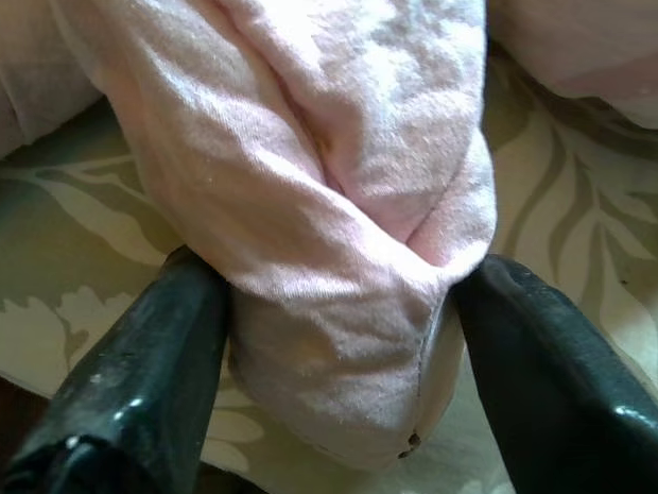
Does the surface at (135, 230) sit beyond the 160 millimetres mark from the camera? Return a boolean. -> False
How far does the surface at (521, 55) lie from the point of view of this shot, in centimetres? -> 12.0 centimetres.
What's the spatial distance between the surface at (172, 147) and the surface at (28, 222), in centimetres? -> 8.5 centimetres.
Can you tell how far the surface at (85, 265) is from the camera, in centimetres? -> 12.8 centimetres.
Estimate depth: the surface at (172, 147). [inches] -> 2.8 inches.
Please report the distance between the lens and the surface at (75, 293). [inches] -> 5.2 inches.
